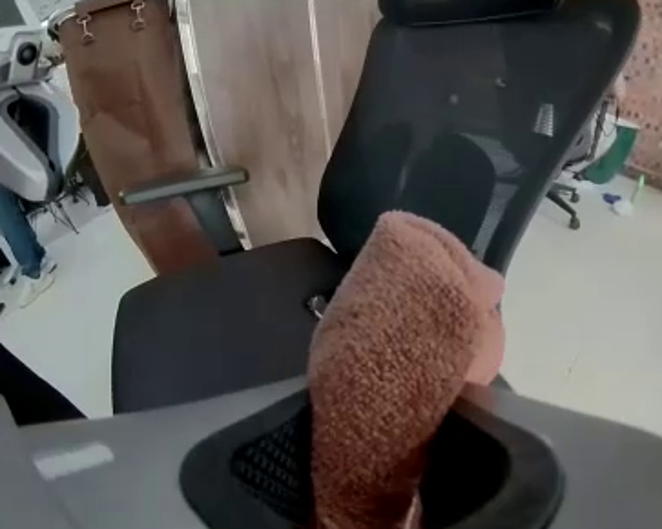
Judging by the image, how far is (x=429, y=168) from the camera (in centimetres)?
38.5

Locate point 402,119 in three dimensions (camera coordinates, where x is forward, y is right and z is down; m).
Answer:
(0.422, 0.117, -0.250)

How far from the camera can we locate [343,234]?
580 millimetres

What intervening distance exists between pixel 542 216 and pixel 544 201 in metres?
0.204

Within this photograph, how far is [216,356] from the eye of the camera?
39.7 cm

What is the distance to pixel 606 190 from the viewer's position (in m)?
1.330

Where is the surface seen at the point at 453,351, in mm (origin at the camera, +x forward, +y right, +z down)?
(67, 32, 24)

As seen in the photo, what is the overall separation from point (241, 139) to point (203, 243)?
1.128 feet

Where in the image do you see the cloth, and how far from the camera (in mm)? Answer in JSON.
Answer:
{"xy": [385, 389], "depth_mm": 69}

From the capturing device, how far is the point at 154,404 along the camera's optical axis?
0.333m

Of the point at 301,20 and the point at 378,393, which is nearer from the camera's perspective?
the point at 378,393

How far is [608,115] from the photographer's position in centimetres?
90.2

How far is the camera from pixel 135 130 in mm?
588

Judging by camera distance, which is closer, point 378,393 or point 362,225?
point 378,393

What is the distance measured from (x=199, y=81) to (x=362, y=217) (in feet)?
1.737

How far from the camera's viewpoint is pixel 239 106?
0.661 m

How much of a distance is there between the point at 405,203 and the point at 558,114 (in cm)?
26.0

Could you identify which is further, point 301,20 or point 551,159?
point 301,20
